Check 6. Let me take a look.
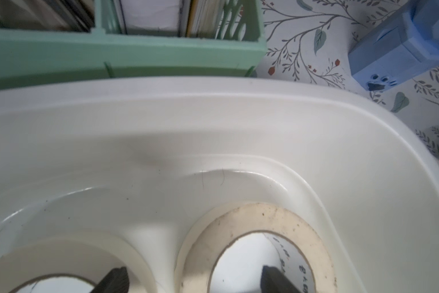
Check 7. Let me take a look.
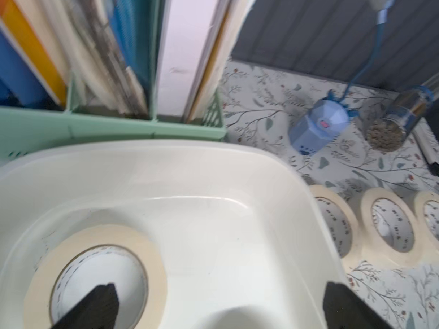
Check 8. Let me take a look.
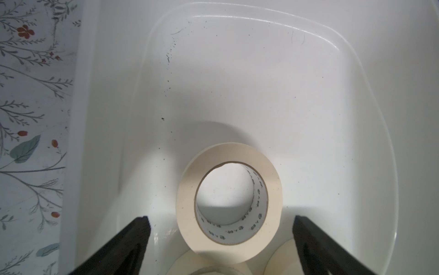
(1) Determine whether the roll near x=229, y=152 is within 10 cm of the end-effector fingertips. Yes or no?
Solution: yes
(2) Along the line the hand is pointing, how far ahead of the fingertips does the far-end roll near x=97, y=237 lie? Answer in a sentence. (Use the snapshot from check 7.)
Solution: The remaining forward travel before the fingers are even with the far-end roll near x=97, y=237 is 11.8 cm.
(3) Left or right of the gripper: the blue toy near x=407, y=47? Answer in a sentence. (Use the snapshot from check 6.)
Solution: Measured against the claw, the blue toy near x=407, y=47 lies right.
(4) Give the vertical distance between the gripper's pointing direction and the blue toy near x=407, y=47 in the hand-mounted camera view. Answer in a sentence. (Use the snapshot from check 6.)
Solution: Viewed through the wrist-mounted camera, the blue toy near x=407, y=47 is displaced vertically from the gripper's boresight by 10.1 cm up.
